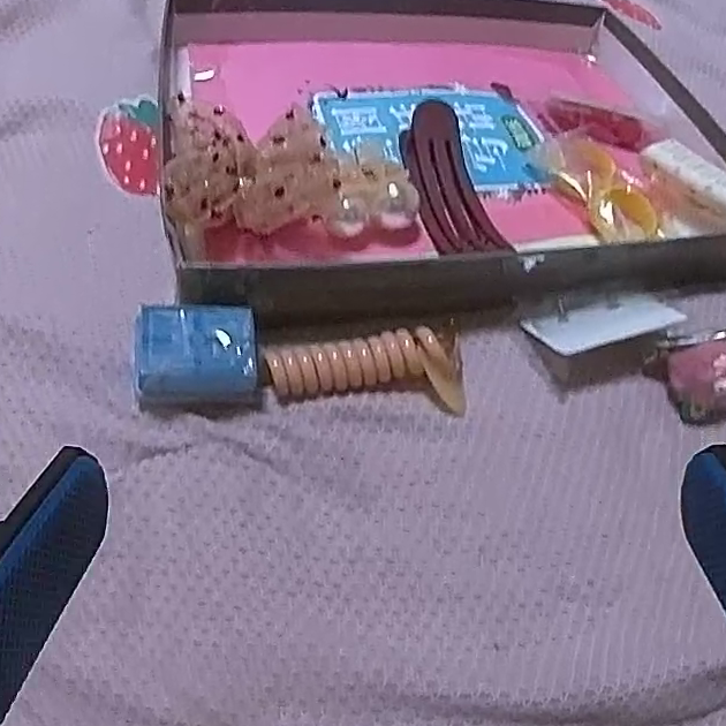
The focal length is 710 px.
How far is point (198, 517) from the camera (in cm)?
21.9
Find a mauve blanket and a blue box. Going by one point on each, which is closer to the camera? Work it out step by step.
Mauve blanket: at (274, 566), depth ≈ 21.3 cm
Blue box: at (194, 357), depth ≈ 23.5 cm
Compare the depths: 21.3 < 23.5
Answer: mauve blanket
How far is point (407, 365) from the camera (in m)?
0.26
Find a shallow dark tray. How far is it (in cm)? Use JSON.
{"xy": [484, 285], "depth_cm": 28.7}
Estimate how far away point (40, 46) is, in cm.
36.1
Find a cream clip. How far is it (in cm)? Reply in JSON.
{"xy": [709, 179], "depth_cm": 33.5}
